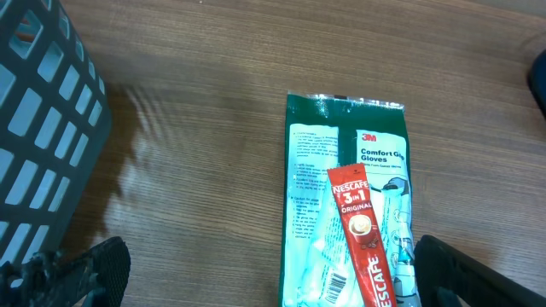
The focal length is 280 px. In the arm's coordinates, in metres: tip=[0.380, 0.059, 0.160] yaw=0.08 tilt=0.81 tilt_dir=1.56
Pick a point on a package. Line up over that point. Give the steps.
Package: at (345, 131)
Where the gripper would land: (254, 254)
Offset right in the picture ≈ 0.090 m
Offset up in the picture ≈ 0.122 m
Picture right, in the arm's axes = (cos(yaw), sin(yaw)) = (cos(0.08), sin(0.08)) = (0.997, 0.080)
Picture up, in the arm's axes = (-sin(yaw), cos(yaw)) = (-0.080, 0.997)
Move = offset right × picture right + offset up × picture up = 0.090 × (0.997, 0.080) + 0.122 × (-0.080, 0.997) = (0.080, 0.129) m
Target = tip + move = (0.380, 0.059) + (0.080, 0.129) = (0.460, 0.188) m
Distance to move = √(0.080² + 0.129²) = 0.152 m
Lined up before the move (within 0.02 m)? 0.152 ≥ 0.02, so no
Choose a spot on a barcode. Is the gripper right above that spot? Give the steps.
Barcode: at (338, 280)
Where the gripper would land: (254, 254)
Offset right in the picture ≈ 0.067 m
Offset up in the picture ≈ -0.020 m
Picture right, in the arm's axes = (cos(yaw), sin(yaw)) = (cos(0.08), sin(0.08)) = (0.997, 0.080)
Picture up, in the arm's axes = (-sin(yaw), cos(yaw)) = (-0.080, 0.997)
Move = offset right × picture right + offset up × picture up = 0.067 × (0.997, 0.080) + (-0.020) × (-0.080, 0.997) = (0.068, -0.015) m
Target = tip + move = (0.380, 0.059) + (0.068, -0.015) = (0.448, 0.044) m
Distance to move = √(0.068² + (-0.015)²) = 0.070 m
Lined up (within 0.02 m)? 0.070 ≥ 0.02, so no
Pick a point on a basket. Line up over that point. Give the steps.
Basket: at (55, 116)
Where the gripper would land: (254, 254)
Offset right in the picture ≈ -0.138 m
Offset up in the picture ≈ 0.082 m
Picture right, in the arm's axes = (cos(yaw), sin(yaw)) = (cos(0.08), sin(0.08)) = (0.997, 0.080)
Picture up, in the arm's axes = (-sin(yaw), cos(yaw)) = (-0.080, 0.997)
Move = offset right × picture right + offset up × picture up = -0.138 × (0.997, 0.080) + 0.082 × (-0.080, 0.997) = (-0.144, 0.071) m
Target = tip + move = (0.380, 0.059) + (-0.144, 0.071) = (0.236, 0.130) m
Distance to move = √((-0.144)² + 0.071²) = 0.161 m
Lined up before the move (within 0.02 m)? 0.161 ≥ 0.02, so no
